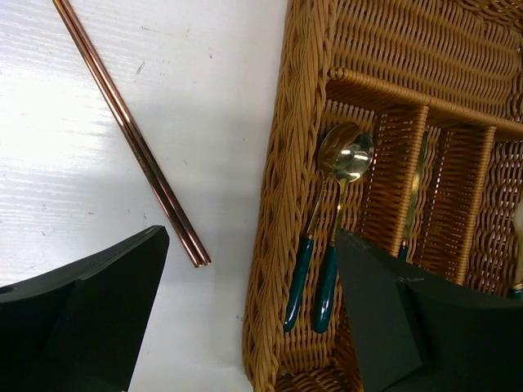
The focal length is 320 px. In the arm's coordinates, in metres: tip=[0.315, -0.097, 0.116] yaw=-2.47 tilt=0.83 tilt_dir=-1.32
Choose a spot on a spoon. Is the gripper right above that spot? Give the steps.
Spoon: pixel (346, 155)
Spot straight below the gripper: (198, 202)
Offset right in the picture ≈ 0.111 m
Offset up in the picture ≈ 0.035 m
Picture right, in the arm's axes = (cos(yaw), sin(yaw)) = (cos(-2.47), sin(-2.47)) = (-0.783, -0.622)
Picture up, in the arm's axes = (-sin(yaw), cos(yaw)) = (0.622, -0.783)
Move = offset right · picture right + offset up · picture up = 0.111 · (-0.783, -0.622) + 0.035 · (0.622, -0.783) = (-0.065, -0.096) m
Target = tip + move = (0.315, -0.097) + (-0.065, -0.096) = (0.250, -0.193) m
Length of the move = √((-0.065)² + (-0.096)²) = 0.116 m
Lined up (within 0.02 m)? 0.116 ≥ 0.02, so no
